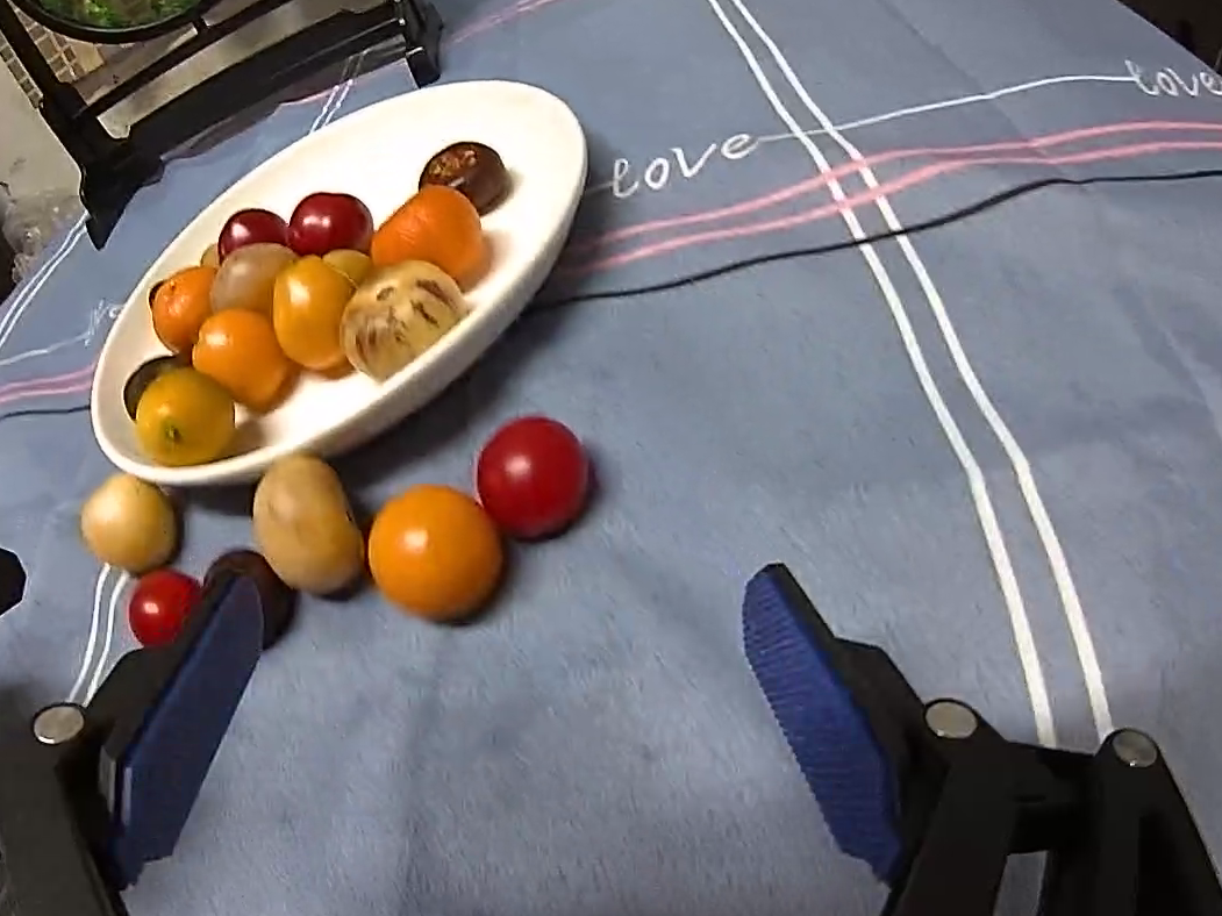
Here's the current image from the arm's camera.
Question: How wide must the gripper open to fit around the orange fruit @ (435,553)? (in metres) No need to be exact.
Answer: Roughly 0.04 m.

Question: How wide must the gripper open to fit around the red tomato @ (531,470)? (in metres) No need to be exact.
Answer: Roughly 0.03 m.

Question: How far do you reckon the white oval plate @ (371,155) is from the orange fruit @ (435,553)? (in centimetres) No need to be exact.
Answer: I get 28 cm.

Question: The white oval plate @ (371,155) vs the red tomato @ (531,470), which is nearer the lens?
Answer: Closer: the red tomato

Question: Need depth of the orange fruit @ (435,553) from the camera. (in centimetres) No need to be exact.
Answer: I'd estimate 17 cm.

